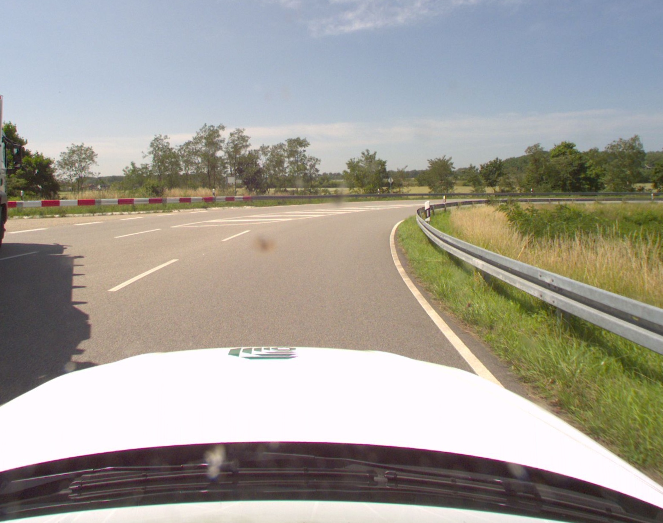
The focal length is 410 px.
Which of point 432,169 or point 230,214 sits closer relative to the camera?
point 230,214

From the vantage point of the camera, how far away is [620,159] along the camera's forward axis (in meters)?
69.8

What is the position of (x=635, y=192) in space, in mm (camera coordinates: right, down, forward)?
(42530, -10451, 67583)

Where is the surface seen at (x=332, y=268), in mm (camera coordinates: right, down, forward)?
(-56, 120, 8436)

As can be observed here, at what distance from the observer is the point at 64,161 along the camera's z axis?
30939 millimetres

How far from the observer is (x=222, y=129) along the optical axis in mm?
36854

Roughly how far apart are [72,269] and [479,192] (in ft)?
209

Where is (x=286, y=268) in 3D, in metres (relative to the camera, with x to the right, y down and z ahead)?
(-0.95, 0.13, 8.34)

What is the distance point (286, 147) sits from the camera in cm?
4218

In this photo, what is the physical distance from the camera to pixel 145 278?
6695 millimetres

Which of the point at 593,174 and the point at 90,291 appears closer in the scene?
the point at 90,291

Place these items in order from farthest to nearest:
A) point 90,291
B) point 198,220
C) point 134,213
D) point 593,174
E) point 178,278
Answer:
point 593,174 → point 134,213 → point 198,220 → point 178,278 → point 90,291

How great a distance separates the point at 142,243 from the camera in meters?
10.8

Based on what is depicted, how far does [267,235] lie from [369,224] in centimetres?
712

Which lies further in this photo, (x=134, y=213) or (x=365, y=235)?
(x=134, y=213)

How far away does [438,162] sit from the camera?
58686 mm

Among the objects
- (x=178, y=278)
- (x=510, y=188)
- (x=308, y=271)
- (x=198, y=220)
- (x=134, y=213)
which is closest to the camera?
(x=178, y=278)

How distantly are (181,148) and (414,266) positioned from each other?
32.1 metres

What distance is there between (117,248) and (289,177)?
34078mm

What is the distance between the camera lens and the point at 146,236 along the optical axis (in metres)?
12.4

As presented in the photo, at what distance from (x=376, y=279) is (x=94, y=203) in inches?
787

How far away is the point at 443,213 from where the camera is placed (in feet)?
96.1

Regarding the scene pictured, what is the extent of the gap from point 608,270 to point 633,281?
29cm
